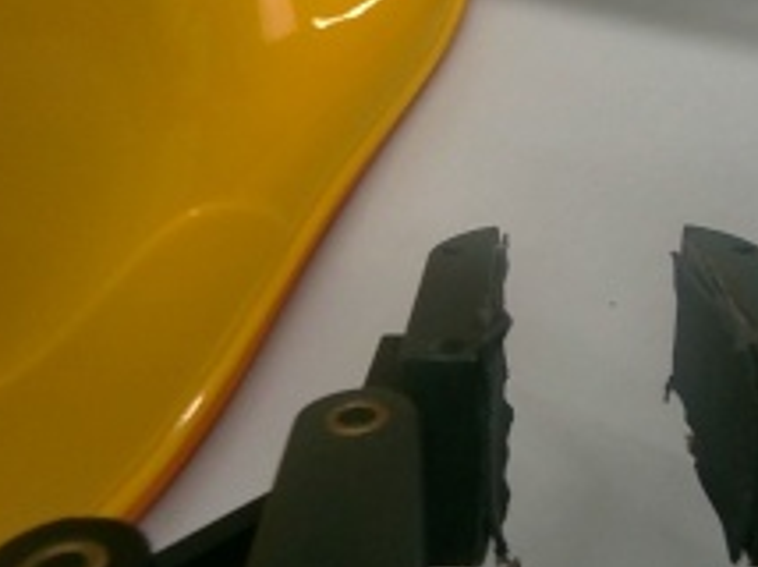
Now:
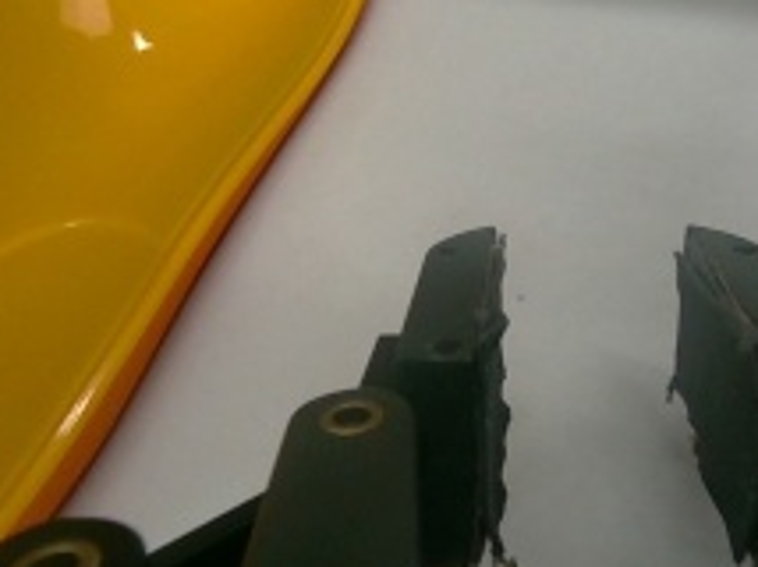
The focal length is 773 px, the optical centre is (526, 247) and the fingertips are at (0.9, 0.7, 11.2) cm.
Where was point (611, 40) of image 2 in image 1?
[689, 74]
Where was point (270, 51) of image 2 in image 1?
[375, 55]
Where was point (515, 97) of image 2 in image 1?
[600, 119]
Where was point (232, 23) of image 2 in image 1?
[338, 25]
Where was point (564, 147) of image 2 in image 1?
[646, 169]
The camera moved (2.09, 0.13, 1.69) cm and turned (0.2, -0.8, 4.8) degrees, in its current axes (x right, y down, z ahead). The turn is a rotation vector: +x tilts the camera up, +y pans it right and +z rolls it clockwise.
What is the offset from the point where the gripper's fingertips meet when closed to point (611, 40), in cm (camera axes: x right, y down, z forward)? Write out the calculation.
In image 1: (689, 74)
Lens distortion: small
Without the rotation = (689, 74) rotated by (-0.2, 0.8, -4.8) degrees = (685, 63)
Shift in x = 685 - 611 = 74 px
Pixels from centre = 685 - 526 = 159 px
Depth = (focal length × move right - pixels from centre × move ahead) / shift = (773 × 2.09 - 159 × 1.69) / 74 = (1615.57 - 268.71) / 74 = 1346.86 / 74 = 18.2 cm
Right of the camera = (x - centre x) × depth / focal length = (611 - 526) × 18.2 / 773 = 2.0 cm
Down from the camera = (y - centre y) × depth / focal length = (40 - 247) × 18.2 / 773 = -4.9 cm
From the fingertips = (right, down, depth) - fingertips = (2.0, -4.9, 18.2) - (0.9, 0.7, 11.2) = (1.1, -5.6, 7.0) cm
Between the fingers? no
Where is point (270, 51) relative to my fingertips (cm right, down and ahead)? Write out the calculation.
In image 1: (375, 55)
Lens distortion: small
Without the rotation = (375, 55) rotated by (-0.2, 0.8, -4.8) degrees = (371, 71)
Shift in x = 371 - 270 = 101 px
Pixels from centre = 371 - 526 = -155 px
Depth = (focal length × move right - pixels from centre × move ahead) / shift = (773 × 2.09 - (-155) × 1.69) / 101 = (1615.57 - (-261.95)) / 101 = 1877.52 / 101 = 18.6 cm
Right of the camera = (x - centre x) × depth / focal length = (270 - 526) × 18.6 / 773 = -6.2 cm
Down from the camera = (y - centre y) × depth / focal length = (51 - 247) × 18.6 / 773 = -4.7 cm
From the fingertips = (right, down, depth) - fingertips = (-6.2, -4.7, 18.6) - (0.9, 0.7, 11.2) = (-7.1, -5.4, 7.4) cm
Between the fingers? no
